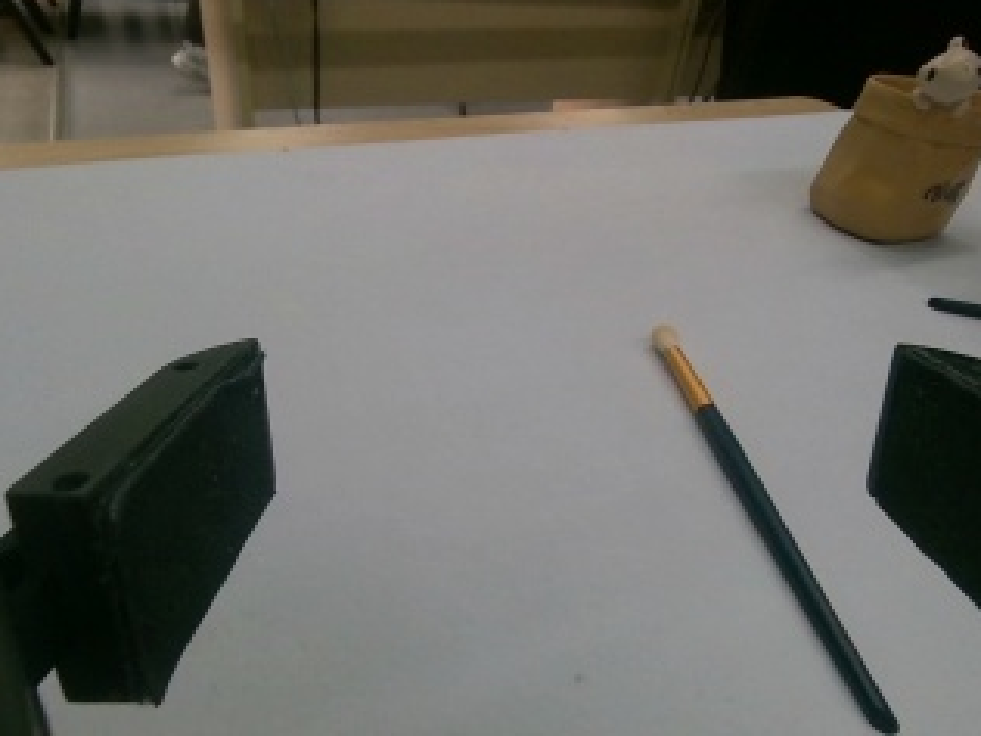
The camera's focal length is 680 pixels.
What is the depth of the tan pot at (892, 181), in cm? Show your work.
True span ≈ 7.4 cm
Edge pixels: (847, 124), (968, 188)
Span in the image = √((968 − 847)² + (188 − 124)²) = 137 px
Depth = focal length × true span ÷ span in the image = 680 × 7.4 ÷ 137 = 36.7 cm
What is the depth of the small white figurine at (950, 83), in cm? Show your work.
True span ≈ 2.7 cm
Edge pixels: (932, 62), (967, 102)
Span in the image = √((967 − 932)² + (102 − 62)²) = 53 px
Depth = focal length × true span ÷ span in the image = 680 × 2.7 ÷ 53 = 34.6 cm
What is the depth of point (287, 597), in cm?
16.7
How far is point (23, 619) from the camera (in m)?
0.059
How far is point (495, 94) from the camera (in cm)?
171.2
